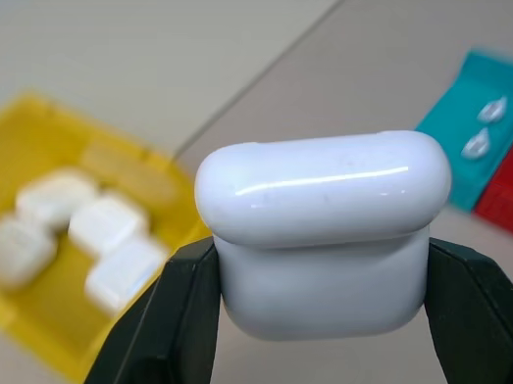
[INFO] width of the white case at (324,237) in scene (mm): 47
[INFO] the white case at (324,237) z-depth (mm): 77
